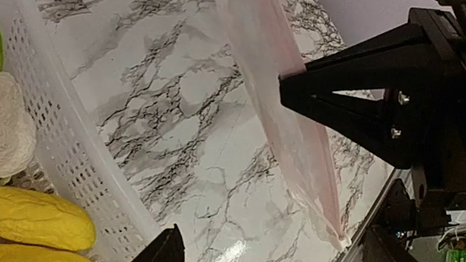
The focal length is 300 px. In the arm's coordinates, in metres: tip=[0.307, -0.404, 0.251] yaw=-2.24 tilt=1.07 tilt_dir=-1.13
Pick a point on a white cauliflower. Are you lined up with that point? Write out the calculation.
White cauliflower: at (15, 139)
Going straight down, the gripper lands at: (125, 225)
Offset right in the image ≈ -0.116 m
Offset up in the image ≈ 0.052 m
Image right, in the arm's axes = (cos(yaw), sin(yaw)) = (cos(-2.24), sin(-2.24)) = (-0.620, -0.784)
Image up, in the arm's axes = (-sin(yaw), cos(yaw)) = (0.784, -0.620)
Move = offset right × image right + offset up × image up = -0.116 × (-0.620, -0.784) + 0.052 × (0.784, -0.620) = (0.113, 0.059) m
Goal = tip + move = (0.307, -0.404) + (0.113, 0.059) = (0.420, -0.345) m
Distance to move = √(0.113² + 0.059²) = 0.127 m
Lined up (within 0.02 m)? 0.127 ≥ 0.02, so no
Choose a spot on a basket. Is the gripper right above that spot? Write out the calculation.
Basket: at (74, 166)
Going straight down, the gripper lands at: (125, 225)
Offset right in the image ≈ -0.061 m
Offset up in the image ≈ 0.042 m
Image right, in the arm's axes = (cos(yaw), sin(yaw)) = (cos(-2.24), sin(-2.24)) = (-0.620, -0.784)
Image up, in the arm's axes = (-sin(yaw), cos(yaw)) = (0.784, -0.620)
Move = offset right × image right + offset up × image up = -0.061 × (-0.620, -0.784) + 0.042 × (0.784, -0.620) = (0.071, 0.022) m
Goal = tip + move = (0.307, -0.404) + (0.071, 0.022) = (0.378, -0.382) m
Distance to move = √(0.071² + 0.022²) = 0.074 m
Lined up (within 0.02 m)? 0.074 ≥ 0.02, so no
